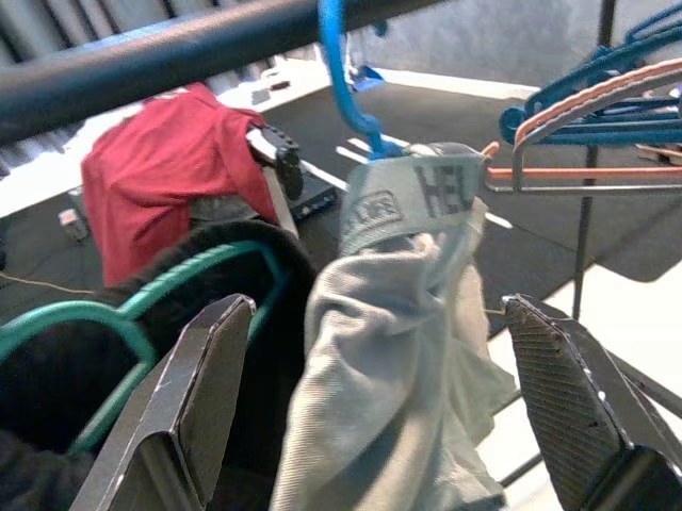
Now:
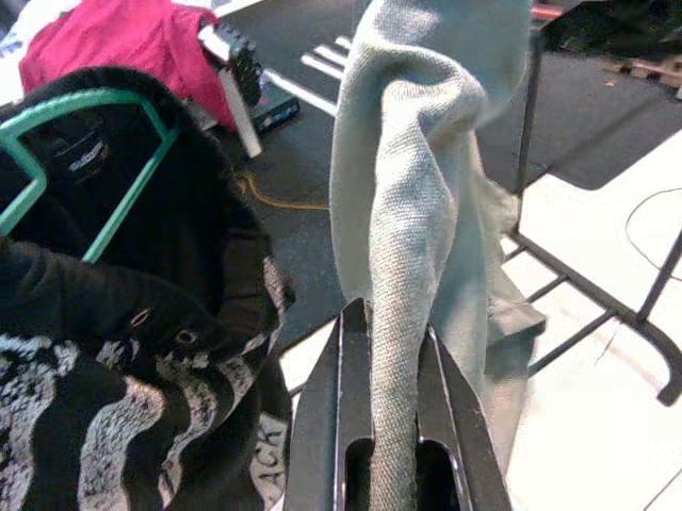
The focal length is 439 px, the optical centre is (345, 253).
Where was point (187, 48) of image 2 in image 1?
[236, 149]
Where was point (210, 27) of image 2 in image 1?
[258, 129]
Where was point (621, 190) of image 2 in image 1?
[681, 282]
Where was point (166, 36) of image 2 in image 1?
[217, 139]
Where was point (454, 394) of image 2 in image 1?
on the gripper
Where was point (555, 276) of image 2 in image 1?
hidden
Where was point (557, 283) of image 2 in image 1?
hidden
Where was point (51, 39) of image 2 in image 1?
[112, 142]
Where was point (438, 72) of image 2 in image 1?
moved
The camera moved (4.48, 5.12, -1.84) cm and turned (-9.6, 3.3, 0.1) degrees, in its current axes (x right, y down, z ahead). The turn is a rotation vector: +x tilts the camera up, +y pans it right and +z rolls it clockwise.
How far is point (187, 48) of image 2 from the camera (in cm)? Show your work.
Same point in image 1: (236, 149)
Lens distortion: small
With the camera's turn undone = (236, 149) rotated by (9.6, -3.3, -0.1) degrees = (201, 65)
Parallax in y = 65 - 48 = 17 px
Pixels from centre = 65 - 253 = -188 px
Depth = (focal length × move down - pixels from centre × move ahead) / parallax = (439 × 5.12 - (-188) × (-1.84)) / 17 = (2247.68 - 345.92) / 17 = 1901.76 / 17 = 111.9 cm
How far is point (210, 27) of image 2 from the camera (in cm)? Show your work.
Same point in image 1: (258, 129)
Lens distortion: small
With the camera's turn undone = (258, 129) rotated by (9.6, -3.3, -0.1) degrees = (224, 43)
Parallax in y = 43 - 27 = 16 px
Pixels from centre = 43 - 253 = -210 px
Depth = (focal length × move down - pixels from centre × move ahead) / parallax = (439 × 5.12 - (-210) × (-1.84)) / 16 = (2247.68 - 386.4) / 16 = 1861.28 / 16 = 116.3 cm
